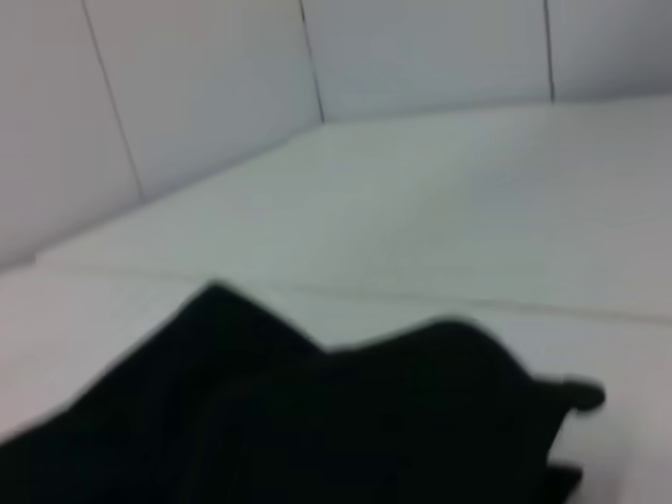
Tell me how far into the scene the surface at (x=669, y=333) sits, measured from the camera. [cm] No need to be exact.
37
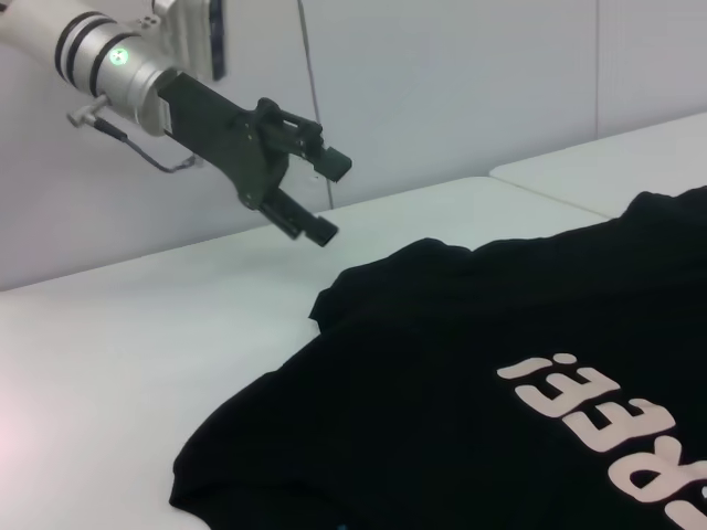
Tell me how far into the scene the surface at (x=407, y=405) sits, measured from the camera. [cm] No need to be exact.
40
